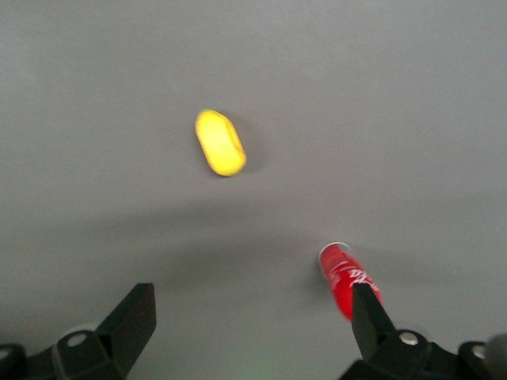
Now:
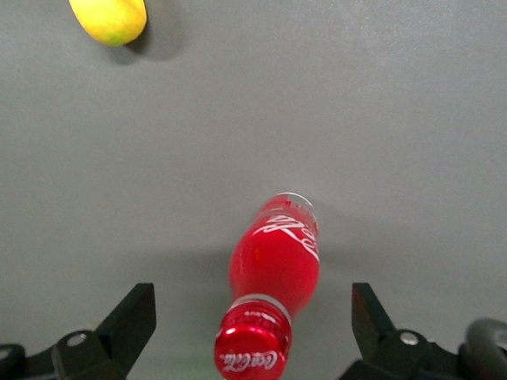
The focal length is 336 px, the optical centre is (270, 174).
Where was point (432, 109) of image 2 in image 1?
[412, 185]
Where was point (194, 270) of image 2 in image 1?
[277, 293]
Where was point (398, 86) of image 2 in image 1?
[392, 174]
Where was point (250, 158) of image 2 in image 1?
[309, 224]
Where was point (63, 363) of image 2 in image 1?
on the gripper
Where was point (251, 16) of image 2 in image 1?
[306, 142]
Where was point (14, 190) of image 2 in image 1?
[151, 263]
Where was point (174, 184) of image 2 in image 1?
[262, 245]
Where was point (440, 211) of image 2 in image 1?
[418, 238]
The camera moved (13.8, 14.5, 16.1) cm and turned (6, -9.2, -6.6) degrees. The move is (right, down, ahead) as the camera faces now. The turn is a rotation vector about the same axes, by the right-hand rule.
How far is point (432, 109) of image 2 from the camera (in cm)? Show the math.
In image 1: (412, 185)
Lens distortion: small
Corrected for the turn = (412, 185) rotated by (-6, 9.2, 6.6) degrees = (478, 244)
Disparity in y = 244 − 109 = 135 px
Pixels from centre = 244 − 174 = 70 px
Depth = (focal length × move down − pixels from centre × move ahead) / disparity = (336 × 14.5 − 70 × 16.1) / 135 = (4872 − 1127) / 135 = 3745 / 135 = 27.7 cm
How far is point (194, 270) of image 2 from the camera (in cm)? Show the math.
In image 1: (277, 293)
Lens distortion: small
Corrected for the turn = (277, 293) rotated by (-6, 9.2, 6.6) degrees = (316, 339)
Disparity in x = 316 − 194 = 122 px
Pixels from centre = 316 − 270 = 46 px
Depth = (focal length × move right − pixels from centre × move ahead) / disparity = (336 × 13.8 − 46 × 16.1) / 122 = (4636.8 − 740.6) / 122 = 3896.2 / 122 = 31.9 cm
